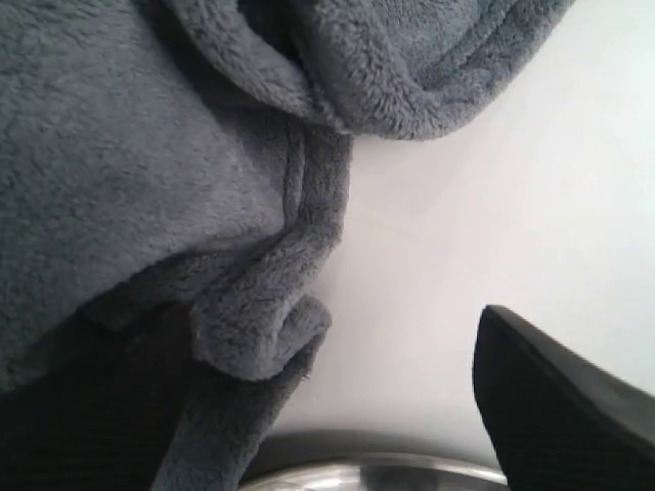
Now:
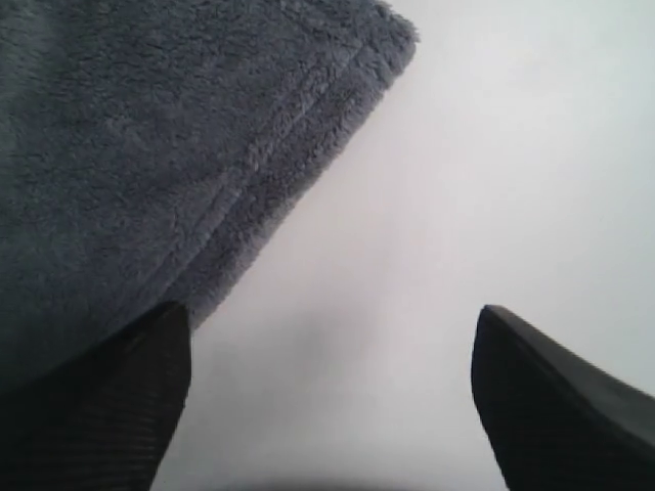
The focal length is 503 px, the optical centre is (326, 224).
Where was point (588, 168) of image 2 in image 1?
out of view
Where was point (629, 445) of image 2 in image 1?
on the gripper
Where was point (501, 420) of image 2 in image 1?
on the gripper
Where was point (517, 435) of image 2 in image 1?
on the gripper
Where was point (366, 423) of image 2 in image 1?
hidden
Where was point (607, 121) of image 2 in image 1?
out of view
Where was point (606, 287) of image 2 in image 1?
out of view
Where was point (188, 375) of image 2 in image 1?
on the gripper
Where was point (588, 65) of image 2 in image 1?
out of view
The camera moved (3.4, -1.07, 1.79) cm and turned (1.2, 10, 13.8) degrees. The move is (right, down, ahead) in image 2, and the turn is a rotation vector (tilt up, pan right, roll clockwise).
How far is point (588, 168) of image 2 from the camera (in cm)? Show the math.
Same point in image 1: out of view, so can't triangulate
Estimated depth ~ 17.3 cm
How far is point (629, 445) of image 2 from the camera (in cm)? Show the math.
Same point in image 1: it moves with the camera, so can't triangulate
Estimated depth ~ 6.2 cm
